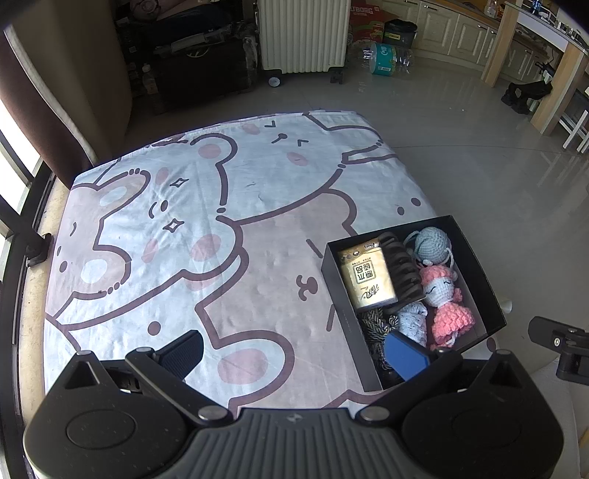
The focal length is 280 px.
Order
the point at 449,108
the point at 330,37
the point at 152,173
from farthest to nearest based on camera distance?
the point at 449,108 > the point at 330,37 > the point at 152,173

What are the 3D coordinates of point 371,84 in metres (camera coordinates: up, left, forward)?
(0.833, -0.353, 1.001)

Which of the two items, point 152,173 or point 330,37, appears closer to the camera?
point 152,173

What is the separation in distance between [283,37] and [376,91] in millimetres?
456

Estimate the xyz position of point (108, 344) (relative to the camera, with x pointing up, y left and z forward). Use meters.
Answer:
(-0.111, 0.270, 0.326)

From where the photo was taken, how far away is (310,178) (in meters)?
0.460

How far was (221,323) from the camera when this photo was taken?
0.343m

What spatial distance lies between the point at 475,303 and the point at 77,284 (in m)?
0.643

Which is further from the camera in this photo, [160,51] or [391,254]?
[160,51]

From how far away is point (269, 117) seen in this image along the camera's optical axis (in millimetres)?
538

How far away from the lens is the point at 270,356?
0.326m

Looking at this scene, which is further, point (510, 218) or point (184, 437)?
point (510, 218)

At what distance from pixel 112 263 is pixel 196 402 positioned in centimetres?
42.5

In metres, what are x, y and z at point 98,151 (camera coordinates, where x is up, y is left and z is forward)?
(0.293, 0.487, 0.511)

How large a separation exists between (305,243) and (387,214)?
151 millimetres

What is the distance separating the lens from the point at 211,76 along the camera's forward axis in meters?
0.804

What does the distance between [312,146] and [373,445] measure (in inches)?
21.09

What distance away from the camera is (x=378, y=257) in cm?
30.0

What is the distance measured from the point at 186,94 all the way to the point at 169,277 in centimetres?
84.2

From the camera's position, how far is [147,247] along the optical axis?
0.396 meters

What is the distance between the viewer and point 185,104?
0.863m

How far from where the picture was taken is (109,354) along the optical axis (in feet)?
1.047

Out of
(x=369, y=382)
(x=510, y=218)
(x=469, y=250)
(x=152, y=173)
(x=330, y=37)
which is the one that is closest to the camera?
(x=369, y=382)
